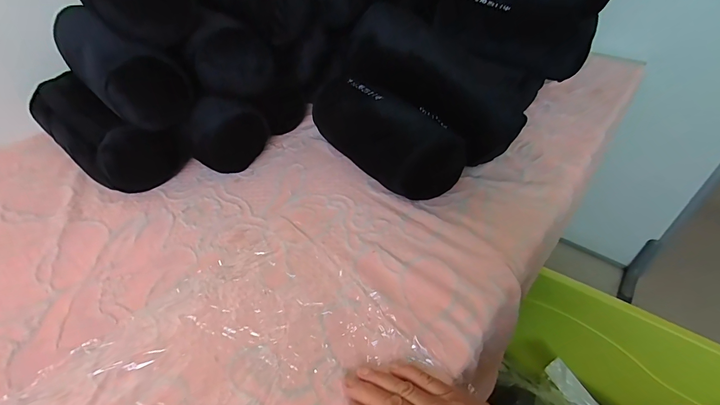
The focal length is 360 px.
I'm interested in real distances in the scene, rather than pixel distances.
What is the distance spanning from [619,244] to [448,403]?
1355 mm

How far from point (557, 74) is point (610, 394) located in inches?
28.63

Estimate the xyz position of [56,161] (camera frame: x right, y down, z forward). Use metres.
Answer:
(-0.508, -0.068, 0.585)

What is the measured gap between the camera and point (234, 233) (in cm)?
47.4

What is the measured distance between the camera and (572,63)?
67.2 centimetres

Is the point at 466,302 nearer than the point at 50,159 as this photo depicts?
Yes

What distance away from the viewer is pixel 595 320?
78.2 cm

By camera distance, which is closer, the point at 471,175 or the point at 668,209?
the point at 471,175

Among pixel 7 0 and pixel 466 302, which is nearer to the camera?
pixel 466 302

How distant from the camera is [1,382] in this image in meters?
0.32

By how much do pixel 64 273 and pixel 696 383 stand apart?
1085 mm

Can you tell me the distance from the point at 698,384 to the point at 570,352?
0.22 meters

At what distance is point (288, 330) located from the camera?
34.6 centimetres

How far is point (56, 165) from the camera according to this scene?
0.58 m

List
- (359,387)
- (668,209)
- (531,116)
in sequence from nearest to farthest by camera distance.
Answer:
(359,387) → (531,116) → (668,209)

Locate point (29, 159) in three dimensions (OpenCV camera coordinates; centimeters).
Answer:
(-55.5, -7.2, 58.6)

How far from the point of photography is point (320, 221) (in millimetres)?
496

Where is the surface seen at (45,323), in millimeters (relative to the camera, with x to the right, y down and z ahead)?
(-330, 128, 366)

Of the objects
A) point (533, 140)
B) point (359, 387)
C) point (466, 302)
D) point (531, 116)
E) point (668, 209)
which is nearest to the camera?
point (359, 387)

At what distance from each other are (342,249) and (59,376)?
0.969ft

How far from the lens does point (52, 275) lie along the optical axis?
41.2cm

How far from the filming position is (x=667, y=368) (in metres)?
0.73

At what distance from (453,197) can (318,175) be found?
21.7cm
